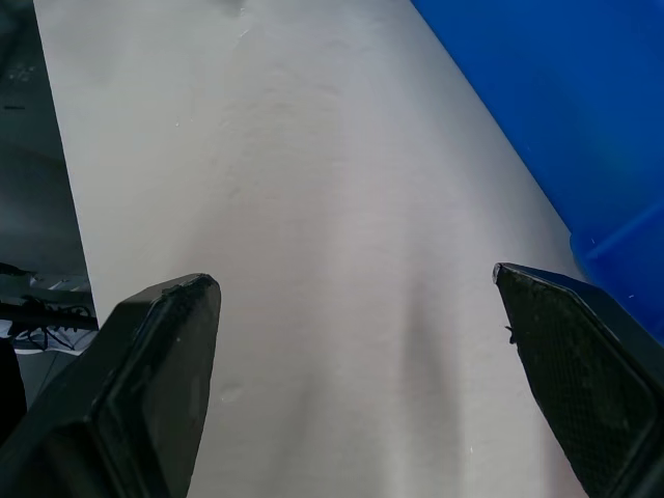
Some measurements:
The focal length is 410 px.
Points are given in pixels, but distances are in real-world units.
Going straight from point column 202, row 366 to point column 348, row 65 covers 17.2 cm.
Of point column 309, row 344 and point column 81, row 204, the one in front from the camera's view is point column 309, row 344.
In this image, the depth of point column 291, row 310 is roughly 15.1 cm.
The distance between the camera and point column 146, row 130 comes out to 18.9 cm.
